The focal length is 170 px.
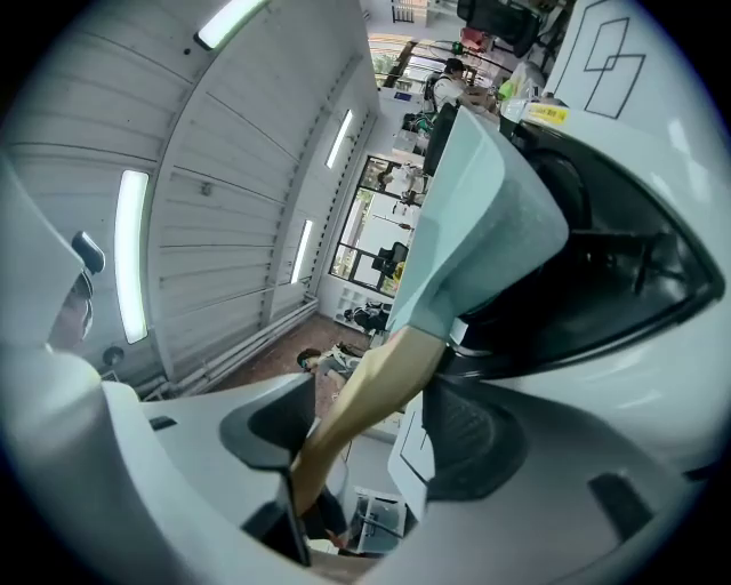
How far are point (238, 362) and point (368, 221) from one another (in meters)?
3.609

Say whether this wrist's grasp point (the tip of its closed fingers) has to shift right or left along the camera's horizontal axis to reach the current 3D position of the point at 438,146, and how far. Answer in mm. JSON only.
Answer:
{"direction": "right", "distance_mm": 372}

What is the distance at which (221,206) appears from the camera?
144.6 cm

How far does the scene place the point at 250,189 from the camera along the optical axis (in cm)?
171.8

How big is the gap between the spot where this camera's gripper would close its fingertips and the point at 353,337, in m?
4.111

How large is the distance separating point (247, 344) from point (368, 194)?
146.25 inches

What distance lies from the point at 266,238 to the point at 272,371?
2.074 metres

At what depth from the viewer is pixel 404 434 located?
29.3 centimetres

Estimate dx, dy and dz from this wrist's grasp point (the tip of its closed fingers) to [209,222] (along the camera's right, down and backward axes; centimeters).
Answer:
(-164.5, -78.0, -128.4)

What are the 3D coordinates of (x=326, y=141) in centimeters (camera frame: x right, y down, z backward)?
(-71.7, -273.8, -253.5)

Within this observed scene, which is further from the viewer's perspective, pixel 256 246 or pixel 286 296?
pixel 286 296

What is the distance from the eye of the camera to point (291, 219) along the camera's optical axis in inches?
98.24

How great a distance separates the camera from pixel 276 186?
211.7cm

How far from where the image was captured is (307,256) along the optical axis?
3.820 meters

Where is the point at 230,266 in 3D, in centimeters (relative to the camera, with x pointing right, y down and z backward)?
(-176.2, -31.2, -190.6)

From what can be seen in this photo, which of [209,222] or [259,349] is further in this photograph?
[259,349]

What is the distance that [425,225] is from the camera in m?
0.217

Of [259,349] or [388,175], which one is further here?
[388,175]

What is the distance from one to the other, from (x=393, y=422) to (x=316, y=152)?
13.631ft

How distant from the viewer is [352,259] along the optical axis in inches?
154.98

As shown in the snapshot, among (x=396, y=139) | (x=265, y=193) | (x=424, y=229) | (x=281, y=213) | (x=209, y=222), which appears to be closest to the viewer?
(x=424, y=229)

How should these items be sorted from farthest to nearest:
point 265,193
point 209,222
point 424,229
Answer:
point 265,193
point 209,222
point 424,229

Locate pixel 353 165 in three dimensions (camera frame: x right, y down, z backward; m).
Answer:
(-0.275, -2.936, -3.512)

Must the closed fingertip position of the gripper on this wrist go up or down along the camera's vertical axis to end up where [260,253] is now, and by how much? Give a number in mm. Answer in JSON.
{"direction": "up", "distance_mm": 633}

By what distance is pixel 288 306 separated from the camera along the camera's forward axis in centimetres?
381.3

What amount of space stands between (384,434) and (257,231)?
2994 millimetres

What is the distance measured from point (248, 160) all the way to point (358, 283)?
122.43 inches
